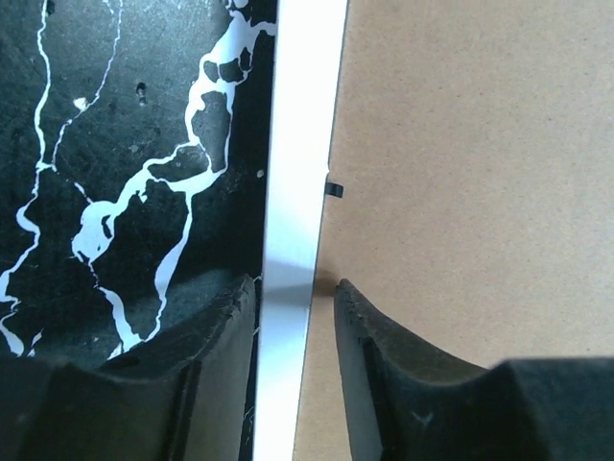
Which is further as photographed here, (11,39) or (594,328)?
(594,328)

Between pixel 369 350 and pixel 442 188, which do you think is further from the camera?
pixel 442 188

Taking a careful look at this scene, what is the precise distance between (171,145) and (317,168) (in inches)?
1.99

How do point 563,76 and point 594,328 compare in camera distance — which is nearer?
point 563,76

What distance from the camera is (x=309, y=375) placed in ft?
0.634

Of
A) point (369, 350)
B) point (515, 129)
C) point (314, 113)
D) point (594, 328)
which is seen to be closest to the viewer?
point (369, 350)

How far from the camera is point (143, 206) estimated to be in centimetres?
13.1

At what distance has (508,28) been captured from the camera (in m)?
0.147

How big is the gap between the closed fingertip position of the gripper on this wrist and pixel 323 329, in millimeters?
44

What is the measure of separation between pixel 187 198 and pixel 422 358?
3.68 inches

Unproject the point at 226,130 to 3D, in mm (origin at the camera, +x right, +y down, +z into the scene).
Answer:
(-26, -33, 136)

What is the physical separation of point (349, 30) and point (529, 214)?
0.109 m

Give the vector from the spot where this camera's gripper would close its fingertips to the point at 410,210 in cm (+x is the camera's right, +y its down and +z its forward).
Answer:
(4.7, -2.7, 2.1)

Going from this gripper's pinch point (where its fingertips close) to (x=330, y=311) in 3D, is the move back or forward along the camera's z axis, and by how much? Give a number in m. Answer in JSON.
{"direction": "forward", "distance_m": 0.031}

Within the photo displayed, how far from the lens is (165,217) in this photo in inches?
5.38

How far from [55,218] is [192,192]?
0.135 feet

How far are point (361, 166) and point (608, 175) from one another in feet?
0.363

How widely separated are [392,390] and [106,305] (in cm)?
11.1

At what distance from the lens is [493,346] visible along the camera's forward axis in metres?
0.206

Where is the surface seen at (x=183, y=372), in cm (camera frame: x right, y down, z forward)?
(-2.0, 2.3, 6.6)

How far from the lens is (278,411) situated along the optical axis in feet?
0.608

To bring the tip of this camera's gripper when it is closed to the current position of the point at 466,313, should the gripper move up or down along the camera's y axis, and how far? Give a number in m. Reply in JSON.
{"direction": "down", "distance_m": 0.020}

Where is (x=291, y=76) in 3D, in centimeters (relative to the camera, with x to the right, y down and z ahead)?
(-0.5, -4.9, 13.3)

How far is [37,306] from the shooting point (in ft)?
0.410

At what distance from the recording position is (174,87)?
0.398 feet

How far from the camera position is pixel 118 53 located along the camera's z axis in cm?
11.0

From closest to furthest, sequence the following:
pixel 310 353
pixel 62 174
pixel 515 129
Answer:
pixel 62 174 → pixel 515 129 → pixel 310 353
